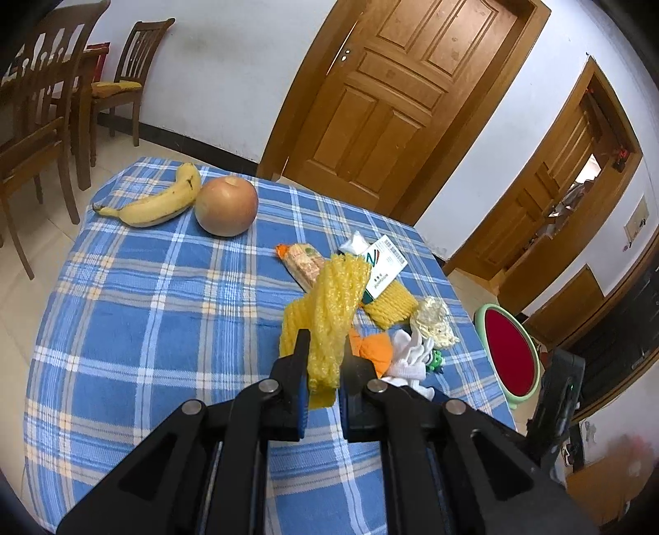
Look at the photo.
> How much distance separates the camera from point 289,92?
Approximately 105.0 centimetres
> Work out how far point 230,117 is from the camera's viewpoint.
Approximately 117.1 centimetres
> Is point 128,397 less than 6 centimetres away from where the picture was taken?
No
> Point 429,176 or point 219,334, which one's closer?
Point 219,334
